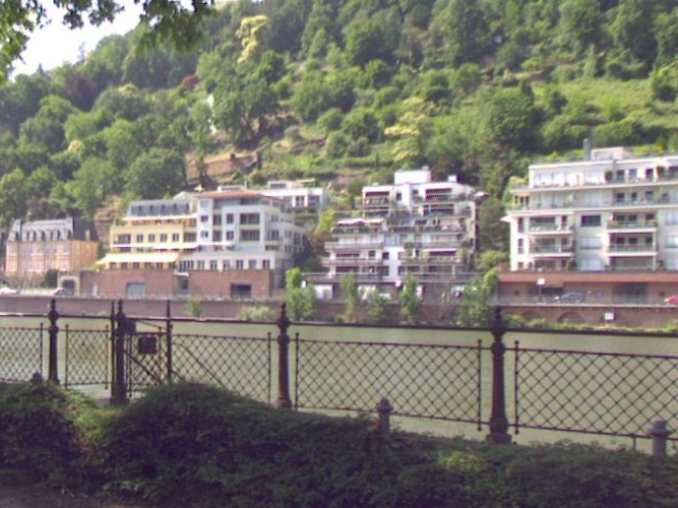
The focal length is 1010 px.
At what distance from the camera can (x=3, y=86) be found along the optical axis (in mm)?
20897

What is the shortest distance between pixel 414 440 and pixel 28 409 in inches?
174

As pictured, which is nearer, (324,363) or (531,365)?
(531,365)

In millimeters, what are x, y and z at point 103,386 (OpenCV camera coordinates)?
(-3124, 1730, 13316)

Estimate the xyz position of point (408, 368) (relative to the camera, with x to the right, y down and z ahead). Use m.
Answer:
(0.63, 1.11, 10.57)

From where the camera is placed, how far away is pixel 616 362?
383 inches

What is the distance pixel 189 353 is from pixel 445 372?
3.07m

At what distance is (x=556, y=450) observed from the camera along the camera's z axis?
1008 cm

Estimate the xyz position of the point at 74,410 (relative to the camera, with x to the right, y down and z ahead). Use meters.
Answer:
(-1.91, 1.12, 7.22)

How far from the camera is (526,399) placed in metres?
10.1

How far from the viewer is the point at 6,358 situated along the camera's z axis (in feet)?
42.6

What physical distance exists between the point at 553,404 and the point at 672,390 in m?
0.98

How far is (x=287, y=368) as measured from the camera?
36.4ft

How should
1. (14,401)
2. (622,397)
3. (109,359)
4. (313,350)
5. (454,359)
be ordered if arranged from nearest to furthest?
(14,401), (622,397), (454,359), (313,350), (109,359)

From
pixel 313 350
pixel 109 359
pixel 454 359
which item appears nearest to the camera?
pixel 454 359

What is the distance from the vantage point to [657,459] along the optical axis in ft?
31.7

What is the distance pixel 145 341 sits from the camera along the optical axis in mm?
12428

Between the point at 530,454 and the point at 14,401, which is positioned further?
the point at 530,454

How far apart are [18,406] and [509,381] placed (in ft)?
15.7

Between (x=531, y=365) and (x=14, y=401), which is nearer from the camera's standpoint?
(x=14, y=401)

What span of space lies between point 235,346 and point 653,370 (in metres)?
4.25

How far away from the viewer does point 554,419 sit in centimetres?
1003

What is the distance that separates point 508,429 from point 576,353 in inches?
35.4
